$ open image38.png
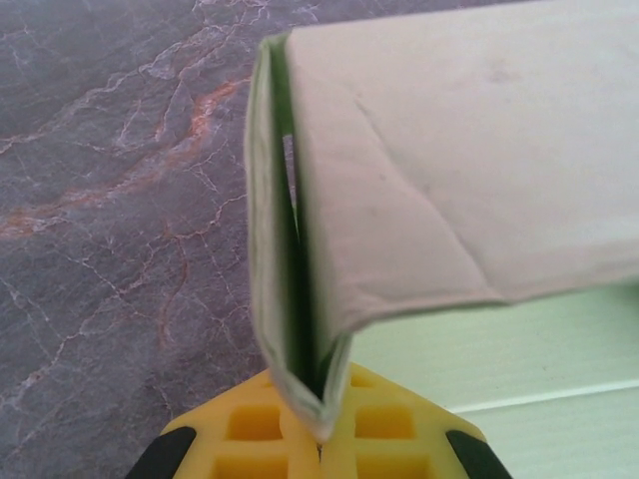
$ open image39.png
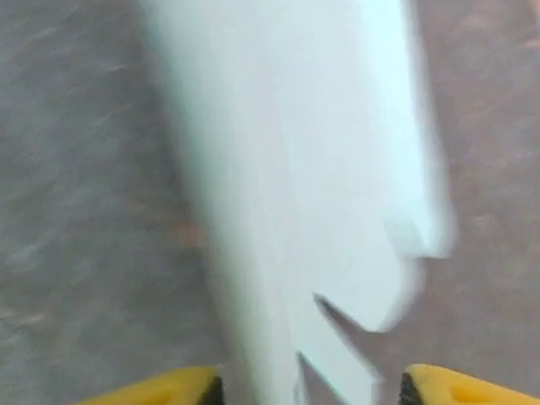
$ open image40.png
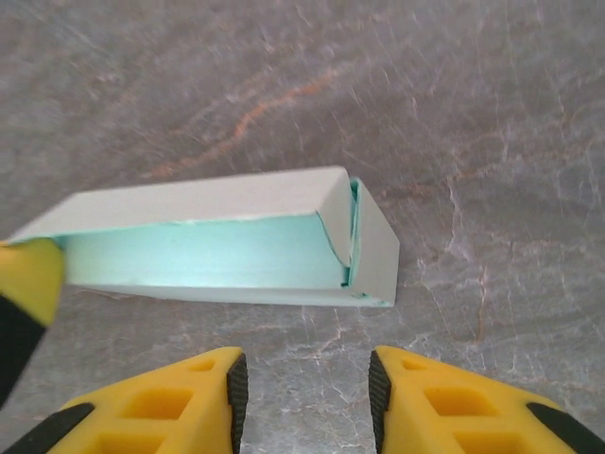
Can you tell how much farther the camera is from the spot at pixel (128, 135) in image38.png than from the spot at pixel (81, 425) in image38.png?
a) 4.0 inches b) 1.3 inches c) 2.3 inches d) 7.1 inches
b
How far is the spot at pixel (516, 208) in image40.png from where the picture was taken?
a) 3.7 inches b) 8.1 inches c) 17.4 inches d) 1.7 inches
b
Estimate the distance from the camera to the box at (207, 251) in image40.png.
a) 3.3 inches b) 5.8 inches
b
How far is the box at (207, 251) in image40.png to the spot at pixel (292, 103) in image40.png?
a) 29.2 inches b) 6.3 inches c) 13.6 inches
b
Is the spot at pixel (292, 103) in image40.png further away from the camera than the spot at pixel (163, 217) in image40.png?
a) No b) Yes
b
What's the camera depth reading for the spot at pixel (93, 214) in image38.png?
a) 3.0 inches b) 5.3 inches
b
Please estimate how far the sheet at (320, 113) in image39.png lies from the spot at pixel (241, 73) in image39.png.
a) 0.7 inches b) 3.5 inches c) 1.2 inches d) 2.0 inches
d
